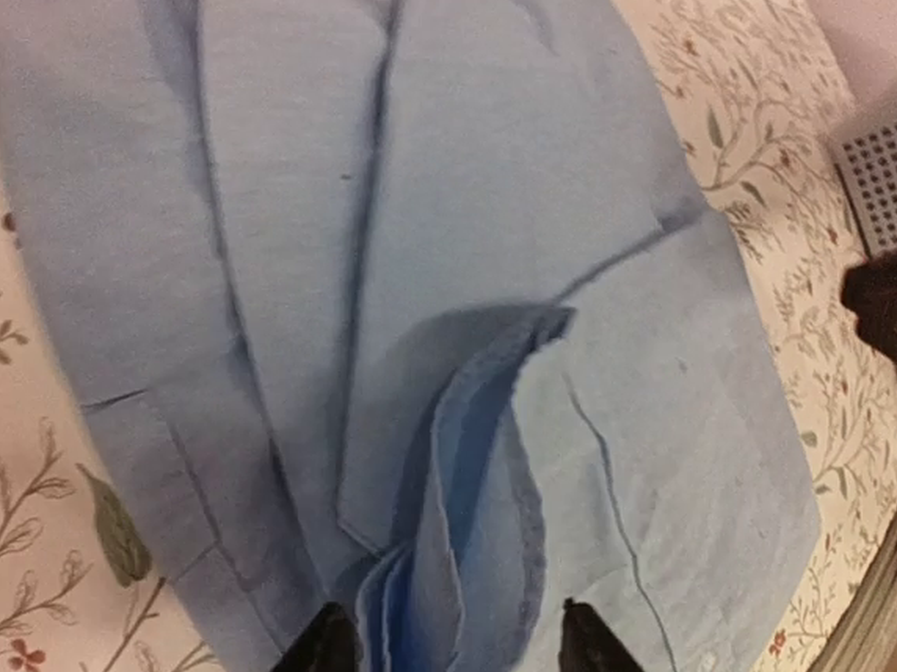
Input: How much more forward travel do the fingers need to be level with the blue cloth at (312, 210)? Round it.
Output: 9 cm
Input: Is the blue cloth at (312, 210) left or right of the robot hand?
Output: left
